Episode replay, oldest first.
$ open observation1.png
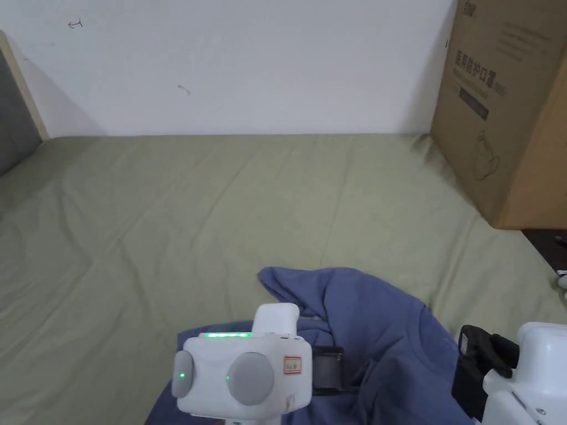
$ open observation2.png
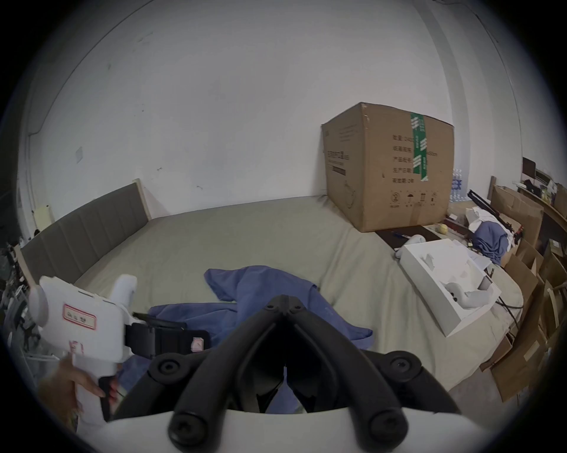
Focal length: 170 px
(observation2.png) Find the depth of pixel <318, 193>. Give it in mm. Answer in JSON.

{"result_mm": 1189}

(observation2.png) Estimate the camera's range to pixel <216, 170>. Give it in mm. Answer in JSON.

{"result_mm": 1096}

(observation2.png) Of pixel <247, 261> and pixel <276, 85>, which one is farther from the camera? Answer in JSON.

{"result": "pixel <276, 85>"}

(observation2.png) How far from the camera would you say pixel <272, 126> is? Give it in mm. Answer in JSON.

{"result_mm": 989}

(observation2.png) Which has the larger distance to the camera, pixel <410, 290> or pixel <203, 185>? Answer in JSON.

{"result": "pixel <203, 185>"}

